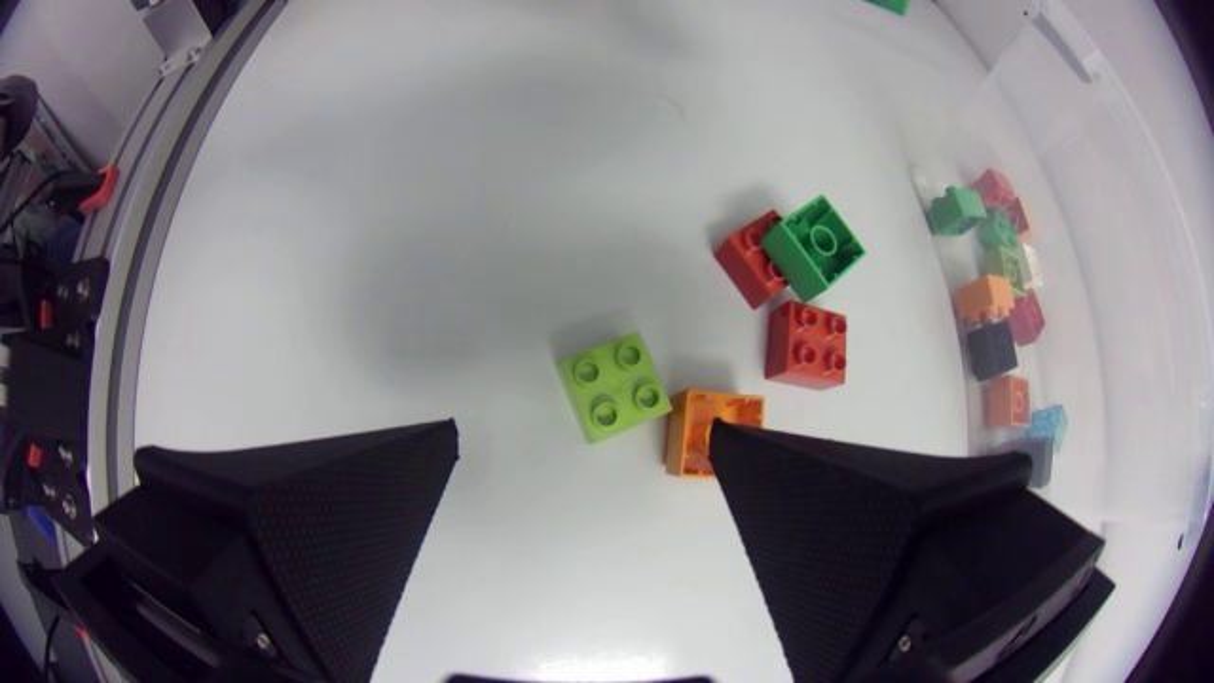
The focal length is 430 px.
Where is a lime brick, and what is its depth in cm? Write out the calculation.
Pixel: (609, 376)
Edges: (571, 404), (656, 370)
Size in the image = √((656 - 571)² + (404 - 370)²) = 92 px
Real size ≈ 3.3 cm
Depth = focal length × real size / size in the image = 430 × 3.3 / 92 = 15.4 cm
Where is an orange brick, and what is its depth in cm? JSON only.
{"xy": [702, 405], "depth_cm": 15.0}
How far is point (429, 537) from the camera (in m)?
0.14
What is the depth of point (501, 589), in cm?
14.2
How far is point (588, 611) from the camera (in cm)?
14.3
